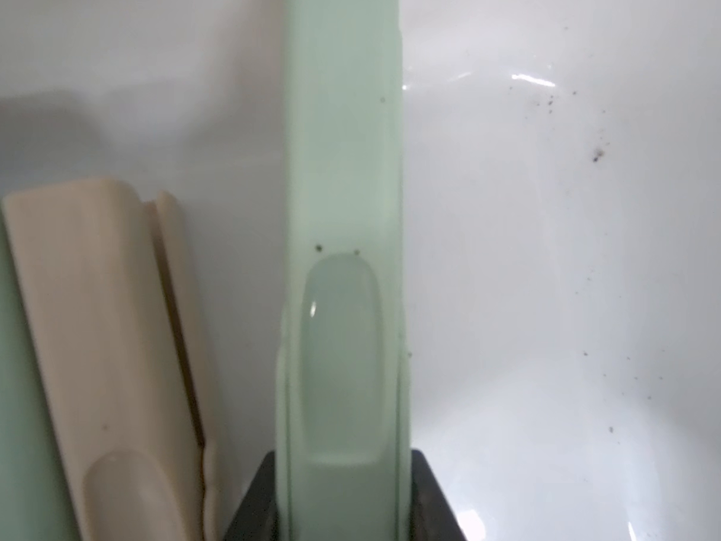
**Question:** Going by depth from the camera, is pixel (361, 376) the nearer one relative to pixel (541, 203)? (yes/no)
**Answer:** Yes.

**Question:** Tell which is farther away: pixel (627, 425) or pixel (107, 245).
**Answer:** Pixel (627, 425).

**Question:** Along the viewing direction, how far away is pixel (412, 275), in inches?
**Answer:** 4.6 inches.

**Question:** Pixel (493, 46) — depth, in inches?
**Answer:** 4.3 inches.

